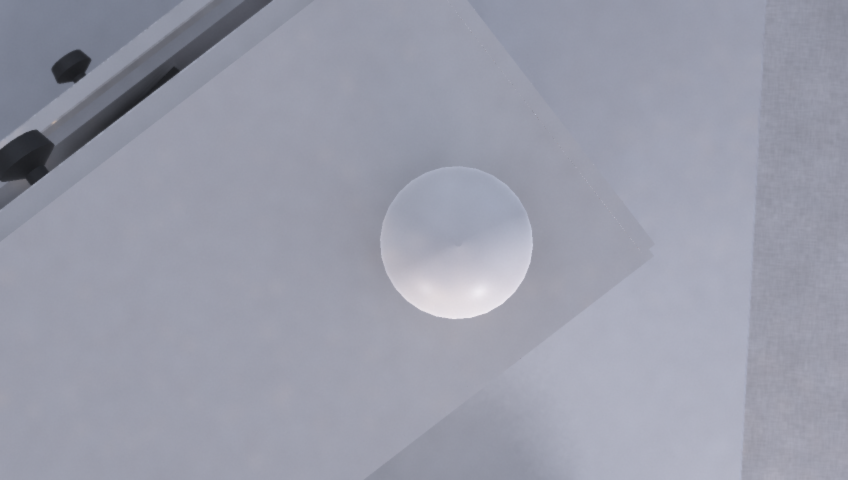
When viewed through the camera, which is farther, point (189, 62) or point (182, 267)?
point (189, 62)

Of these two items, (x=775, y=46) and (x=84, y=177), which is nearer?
(x=84, y=177)

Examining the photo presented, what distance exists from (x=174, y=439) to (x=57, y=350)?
2.28 inches

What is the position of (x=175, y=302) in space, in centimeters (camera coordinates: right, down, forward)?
(-9.8, 2.5, 51.7)

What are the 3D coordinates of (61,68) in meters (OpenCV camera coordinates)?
(-0.241, -0.114, 0.871)

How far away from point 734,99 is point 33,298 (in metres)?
0.578

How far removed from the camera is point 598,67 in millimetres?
938

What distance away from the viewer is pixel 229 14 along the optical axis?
86.0 centimetres

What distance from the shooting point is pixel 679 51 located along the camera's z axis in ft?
3.079

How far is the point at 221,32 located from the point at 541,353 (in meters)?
0.317

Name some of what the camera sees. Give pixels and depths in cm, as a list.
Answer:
- ball (456, 242): 46.1 cm

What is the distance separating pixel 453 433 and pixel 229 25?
0.326 metres

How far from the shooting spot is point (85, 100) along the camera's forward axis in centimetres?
84.0

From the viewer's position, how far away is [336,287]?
1.698ft

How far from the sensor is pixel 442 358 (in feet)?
1.697

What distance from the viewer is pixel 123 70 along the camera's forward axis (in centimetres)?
83.9

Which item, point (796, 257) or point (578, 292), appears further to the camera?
point (796, 257)

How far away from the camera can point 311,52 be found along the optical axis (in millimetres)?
518
